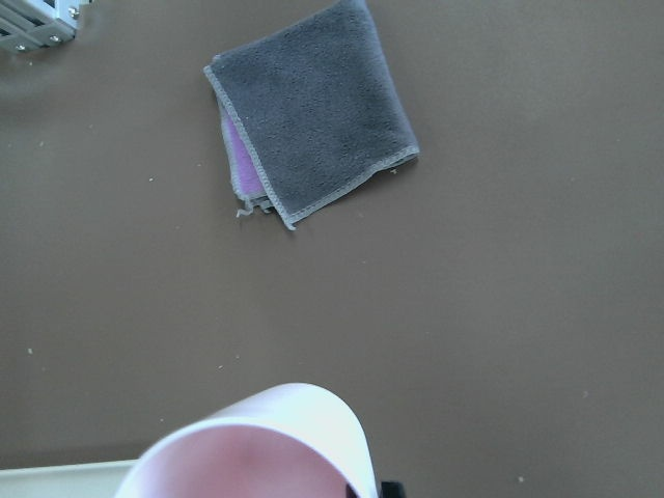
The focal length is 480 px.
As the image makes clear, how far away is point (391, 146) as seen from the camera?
310mm

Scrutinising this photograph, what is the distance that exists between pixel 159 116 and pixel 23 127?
0.425 ft

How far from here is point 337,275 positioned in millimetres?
329

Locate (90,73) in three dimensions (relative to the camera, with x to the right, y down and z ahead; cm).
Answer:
(-19.7, -14.2, 39.0)

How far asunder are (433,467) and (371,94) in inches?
9.65

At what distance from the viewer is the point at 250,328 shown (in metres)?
0.34

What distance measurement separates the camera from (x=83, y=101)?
0.39 meters

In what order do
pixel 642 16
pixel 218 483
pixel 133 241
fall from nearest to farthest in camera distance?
pixel 218 483, pixel 642 16, pixel 133 241

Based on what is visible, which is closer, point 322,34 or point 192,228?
point 322,34

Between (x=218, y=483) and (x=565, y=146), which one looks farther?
(x=565, y=146)

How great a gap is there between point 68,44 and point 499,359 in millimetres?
414

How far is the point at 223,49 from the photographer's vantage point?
0.36 m

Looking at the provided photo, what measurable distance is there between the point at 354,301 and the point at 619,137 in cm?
19.5

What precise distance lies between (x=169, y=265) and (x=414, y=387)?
198 mm

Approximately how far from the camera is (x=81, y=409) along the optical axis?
0.37 meters

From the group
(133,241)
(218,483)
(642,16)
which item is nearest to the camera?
(218,483)

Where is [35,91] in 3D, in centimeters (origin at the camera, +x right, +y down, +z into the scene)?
(-25.0, -13.1, 40.2)

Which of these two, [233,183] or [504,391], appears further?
[233,183]

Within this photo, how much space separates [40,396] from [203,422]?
10.77 inches

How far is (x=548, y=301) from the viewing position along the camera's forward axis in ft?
0.97

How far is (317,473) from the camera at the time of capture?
0.714 ft

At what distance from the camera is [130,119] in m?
0.38

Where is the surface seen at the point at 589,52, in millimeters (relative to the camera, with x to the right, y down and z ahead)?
(162, -123, 302)
